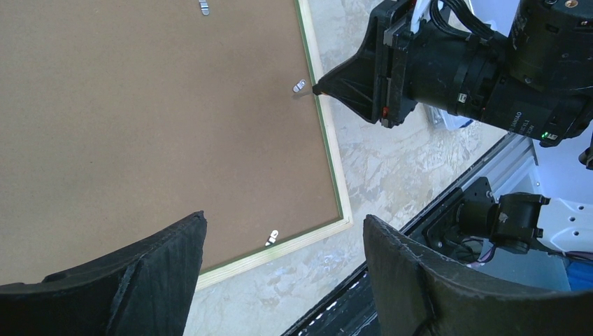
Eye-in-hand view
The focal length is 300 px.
how far away is point (380, 264) from the camera in this shot
I need it in inches. Digits only. -> 5
What distance separates point (380, 264) from point (256, 204)? I need it in inches. Digits only. -> 10
Distance from point (549, 95) to point (357, 195)? I need it in inches. Digits only. -> 11
Out of point (256, 204) and point (549, 95), which one is the farther away? -> point (256, 204)
Is it point (357, 195) or point (110, 238) that's farther from the camera? -> point (357, 195)
